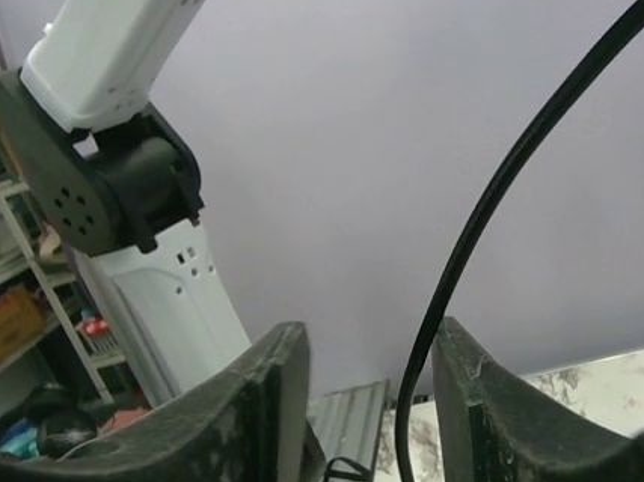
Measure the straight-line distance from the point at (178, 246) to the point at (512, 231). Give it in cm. 41
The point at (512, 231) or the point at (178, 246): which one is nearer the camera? point at (178, 246)
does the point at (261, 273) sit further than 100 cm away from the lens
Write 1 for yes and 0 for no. 0
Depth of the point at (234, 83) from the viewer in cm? 69
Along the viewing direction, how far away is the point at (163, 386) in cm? 84
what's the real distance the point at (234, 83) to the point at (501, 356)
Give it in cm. 46
